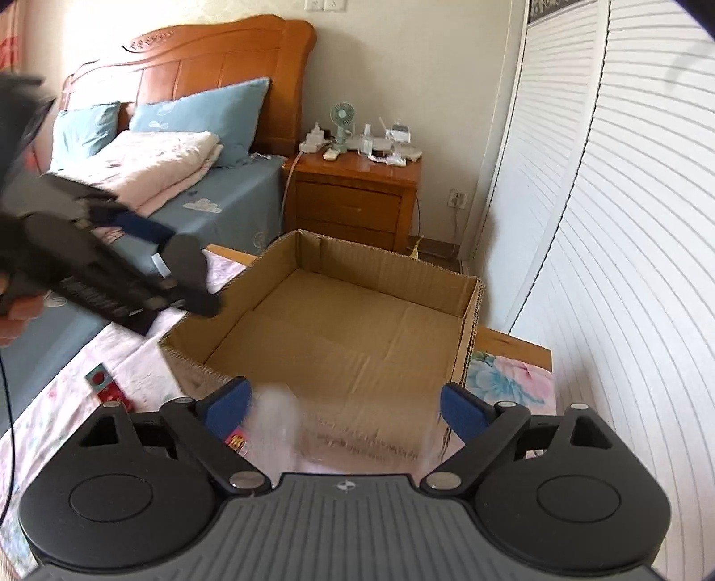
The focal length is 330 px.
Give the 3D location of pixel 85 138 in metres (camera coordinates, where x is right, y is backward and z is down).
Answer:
(-1.417, -1.214, -0.908)

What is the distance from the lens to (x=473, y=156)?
1274mm

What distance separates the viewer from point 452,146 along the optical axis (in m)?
1.27

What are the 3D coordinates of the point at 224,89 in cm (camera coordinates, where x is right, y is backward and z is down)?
(-47.8, -103.7, -84.7)

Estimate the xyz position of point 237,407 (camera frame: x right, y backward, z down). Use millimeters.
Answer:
(-41, -117, 38)

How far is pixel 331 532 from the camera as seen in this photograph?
44 mm

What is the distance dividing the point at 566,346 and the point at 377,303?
0.36 m

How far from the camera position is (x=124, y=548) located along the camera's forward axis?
3.2cm

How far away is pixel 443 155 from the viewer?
130.4cm

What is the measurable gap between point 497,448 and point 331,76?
148.9 centimetres

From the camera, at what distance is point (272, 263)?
0.40 m

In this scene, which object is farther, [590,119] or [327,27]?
[327,27]

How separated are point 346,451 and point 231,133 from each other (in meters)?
1.17

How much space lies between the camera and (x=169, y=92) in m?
1.15

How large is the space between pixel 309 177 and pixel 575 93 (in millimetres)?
874

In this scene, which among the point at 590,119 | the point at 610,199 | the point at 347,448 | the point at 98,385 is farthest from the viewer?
the point at 590,119

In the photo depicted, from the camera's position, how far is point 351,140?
1.21 metres

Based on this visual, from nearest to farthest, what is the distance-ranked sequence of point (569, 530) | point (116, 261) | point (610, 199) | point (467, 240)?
point (569, 530) → point (116, 261) → point (610, 199) → point (467, 240)

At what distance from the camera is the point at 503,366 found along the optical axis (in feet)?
1.20

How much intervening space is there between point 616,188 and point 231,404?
0.57 m

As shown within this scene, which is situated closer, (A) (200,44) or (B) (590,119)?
(B) (590,119)

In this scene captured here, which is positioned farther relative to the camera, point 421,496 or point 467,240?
point 467,240

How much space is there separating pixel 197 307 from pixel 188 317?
0.422ft
